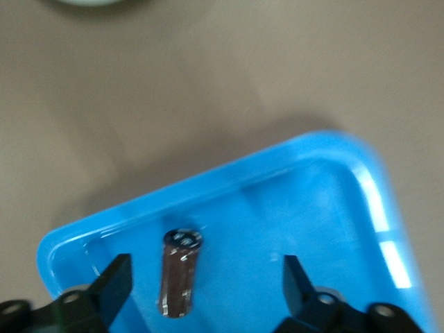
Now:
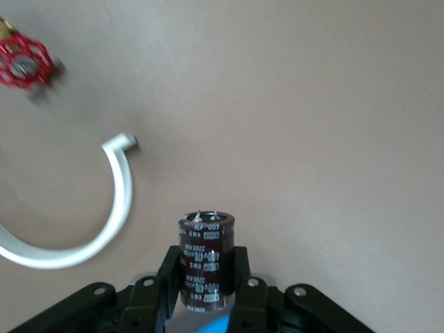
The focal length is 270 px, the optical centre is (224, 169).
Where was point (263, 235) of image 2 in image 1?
[420, 11]
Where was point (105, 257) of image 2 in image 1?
[138, 10]
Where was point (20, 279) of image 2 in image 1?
[16, 25]
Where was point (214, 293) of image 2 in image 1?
moved
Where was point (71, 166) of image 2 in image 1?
out of view
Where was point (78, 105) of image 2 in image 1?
out of view
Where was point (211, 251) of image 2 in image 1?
moved
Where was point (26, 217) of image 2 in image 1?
out of view
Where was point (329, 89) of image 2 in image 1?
out of view
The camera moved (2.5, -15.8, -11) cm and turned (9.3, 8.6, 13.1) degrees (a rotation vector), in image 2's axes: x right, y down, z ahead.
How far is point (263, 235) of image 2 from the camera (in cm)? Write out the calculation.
Same point in image 1: (420, 11)
Lens distortion: small
With the camera's turn undone = (420, 11) rotated by (-9.3, -8.6, -13.1) degrees = (323, 45)
Disparity in y = 45 - 235 = -190 px
Pixels from centre = 45 - 169 = -124 px
Depth = (focal length · move down - pixels from centre · move ahead) / disparity = (270 · (-15.8) - (-124) · (-11)) / (-190) = (-4266 - 1364) / (-190) = -5630 / (-190) = 29.6 cm
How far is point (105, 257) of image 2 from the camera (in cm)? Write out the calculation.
Same point in image 1: (138, 10)
Lens distortion: small
With the camera's turn undone = (138, 10) rotated by (-9.3, -8.6, -13.1) degrees = (70, 83)
Disparity in y = 83 - 257 = -174 px
Pixels from centre = 83 - 169 = -86 px
Depth = (focal length · move down - pixels from centre · move ahead) / disparity = (270 · (-15.8) - (-86) · (-11)) / (-174) = (-4266 - 946) / (-174) = -5212 / (-174) = 30.0 cm
